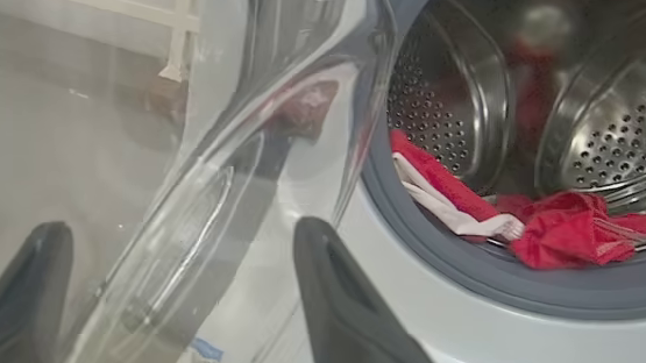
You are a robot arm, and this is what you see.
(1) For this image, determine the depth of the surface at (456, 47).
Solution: ~68.2cm
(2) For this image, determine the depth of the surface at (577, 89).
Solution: ~69.7cm
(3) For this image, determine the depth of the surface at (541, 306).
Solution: ~49.4cm
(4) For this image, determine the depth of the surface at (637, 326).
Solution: ~48.3cm
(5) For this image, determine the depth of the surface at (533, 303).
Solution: ~49.5cm
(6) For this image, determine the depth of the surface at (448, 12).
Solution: ~66.0cm
